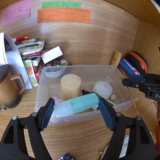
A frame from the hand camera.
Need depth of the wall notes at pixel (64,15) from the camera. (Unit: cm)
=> approximately 20.0 centimetres
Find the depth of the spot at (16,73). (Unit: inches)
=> approximately 6.8 inches
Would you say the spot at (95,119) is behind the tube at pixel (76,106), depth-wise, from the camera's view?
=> yes
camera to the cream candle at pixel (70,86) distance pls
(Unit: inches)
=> approximately 7.1 inches
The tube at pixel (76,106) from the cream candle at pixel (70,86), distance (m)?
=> approximately 0.081 metres
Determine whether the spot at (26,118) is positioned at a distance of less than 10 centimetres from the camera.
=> yes
